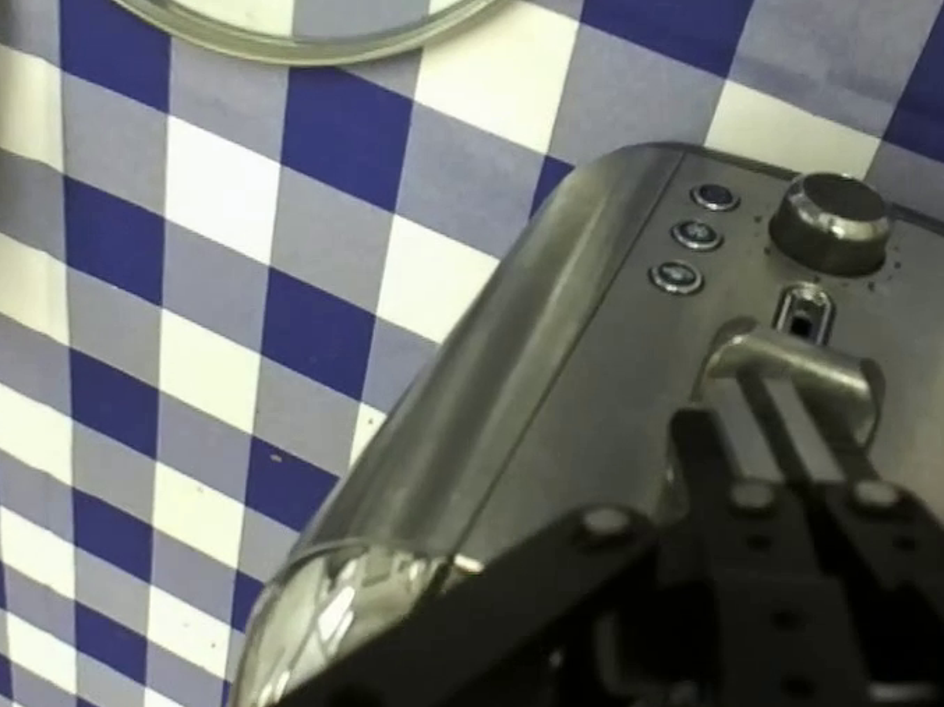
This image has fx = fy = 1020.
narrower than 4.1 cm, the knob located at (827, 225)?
Yep

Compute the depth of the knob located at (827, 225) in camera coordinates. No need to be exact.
23 cm

